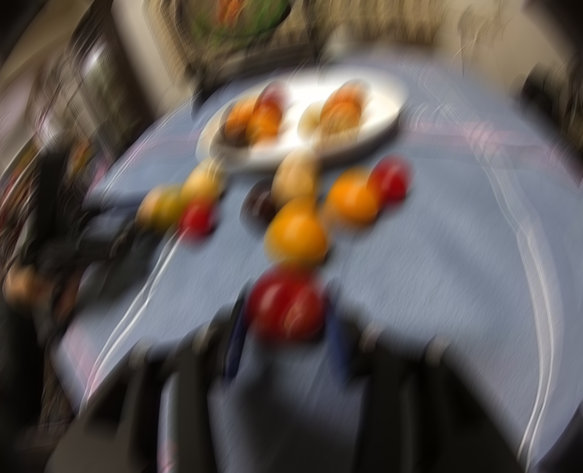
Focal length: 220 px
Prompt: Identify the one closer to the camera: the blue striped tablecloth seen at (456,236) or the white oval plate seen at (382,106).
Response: The blue striped tablecloth.

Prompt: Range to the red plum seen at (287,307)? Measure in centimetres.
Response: 9.5 centimetres.

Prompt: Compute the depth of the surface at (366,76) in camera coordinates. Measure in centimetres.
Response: 33.8 centimetres.

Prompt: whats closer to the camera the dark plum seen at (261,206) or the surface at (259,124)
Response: The dark plum seen at (261,206).

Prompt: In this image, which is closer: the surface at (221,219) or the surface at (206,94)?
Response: The surface at (221,219).

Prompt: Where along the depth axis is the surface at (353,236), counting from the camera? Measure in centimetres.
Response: 14.6 centimetres.

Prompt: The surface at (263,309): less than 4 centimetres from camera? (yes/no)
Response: No.

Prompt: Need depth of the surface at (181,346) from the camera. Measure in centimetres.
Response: 6.8 centimetres.

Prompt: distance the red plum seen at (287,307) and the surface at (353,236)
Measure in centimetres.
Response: 7.5 centimetres.

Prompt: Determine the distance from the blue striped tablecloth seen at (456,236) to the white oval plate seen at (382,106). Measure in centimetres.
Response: 19.2 centimetres.

